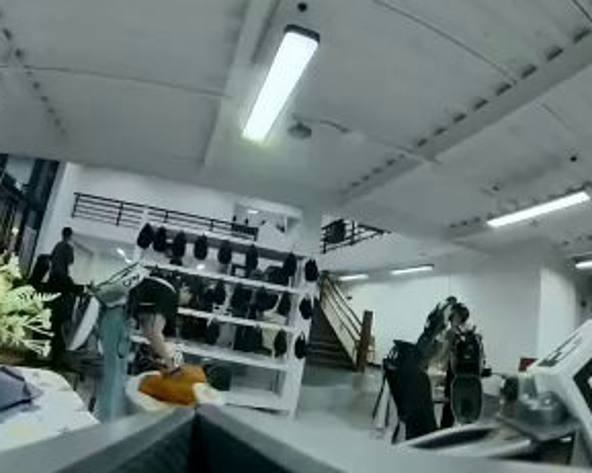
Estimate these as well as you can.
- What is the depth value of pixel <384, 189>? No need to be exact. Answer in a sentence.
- Along the camera's viewing axis, pixel <384, 189> is 3.8m out.
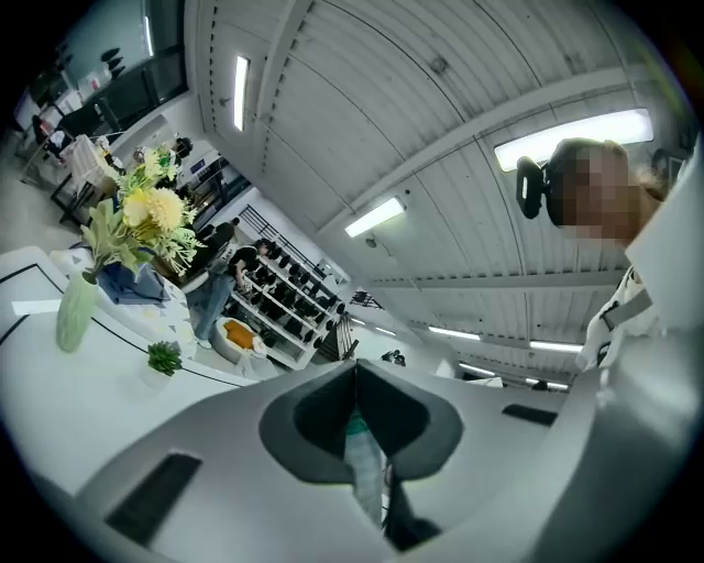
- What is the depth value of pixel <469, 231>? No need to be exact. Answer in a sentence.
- Along the camera's viewing axis, pixel <469, 231> is 1.7m out.
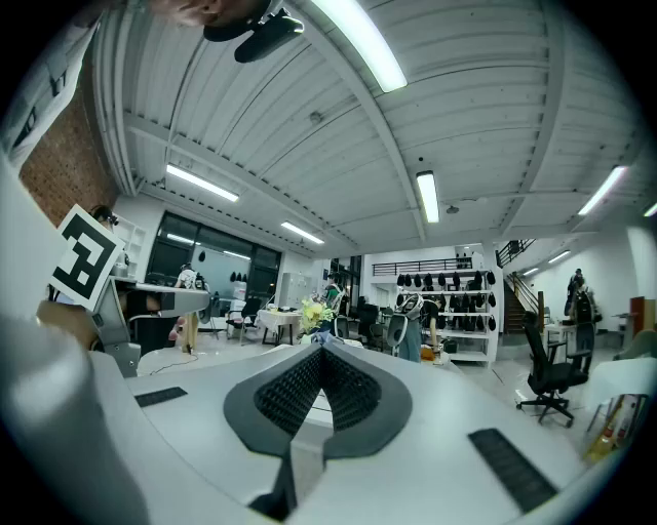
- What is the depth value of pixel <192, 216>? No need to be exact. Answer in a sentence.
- Along the camera's viewing axis, pixel <192, 216> is 2.9m out.
